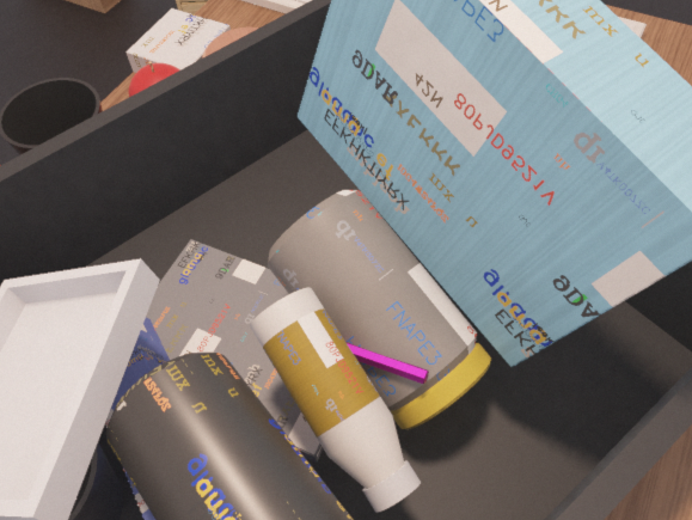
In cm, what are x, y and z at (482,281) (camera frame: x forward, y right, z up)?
(35.8, 7.9, -1.3)

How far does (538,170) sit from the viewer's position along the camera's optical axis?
0.288 meters

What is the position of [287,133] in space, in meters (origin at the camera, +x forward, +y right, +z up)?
(0.572, -0.055, 0.118)

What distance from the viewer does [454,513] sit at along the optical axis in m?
0.390

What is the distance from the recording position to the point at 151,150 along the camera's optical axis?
1.554 ft

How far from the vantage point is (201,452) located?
0.284 meters

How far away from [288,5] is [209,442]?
1.784 feet

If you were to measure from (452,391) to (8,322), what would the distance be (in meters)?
0.274

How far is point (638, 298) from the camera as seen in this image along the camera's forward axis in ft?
1.513

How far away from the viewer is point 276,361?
34.4 centimetres

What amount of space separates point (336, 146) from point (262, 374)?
0.167 metres

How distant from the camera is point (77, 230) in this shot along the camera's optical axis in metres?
0.474

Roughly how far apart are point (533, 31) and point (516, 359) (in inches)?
7.41

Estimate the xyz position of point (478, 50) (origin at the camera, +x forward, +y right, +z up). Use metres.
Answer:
(0.281, 0.060, 0.094)

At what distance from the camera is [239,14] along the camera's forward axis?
70.0 centimetres

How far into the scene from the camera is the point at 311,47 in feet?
1.711
